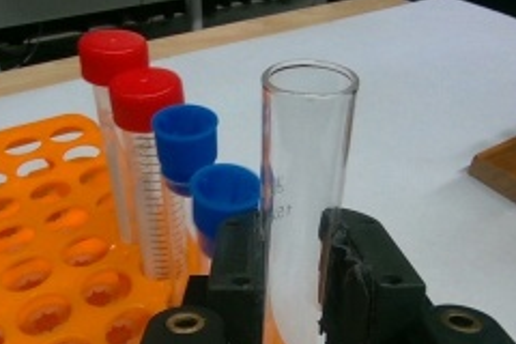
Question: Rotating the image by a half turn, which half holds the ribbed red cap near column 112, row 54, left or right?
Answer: right

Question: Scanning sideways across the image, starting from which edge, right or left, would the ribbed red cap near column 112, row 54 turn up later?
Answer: right

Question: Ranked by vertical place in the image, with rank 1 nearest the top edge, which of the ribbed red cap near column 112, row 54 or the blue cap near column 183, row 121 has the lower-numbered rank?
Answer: the ribbed red cap

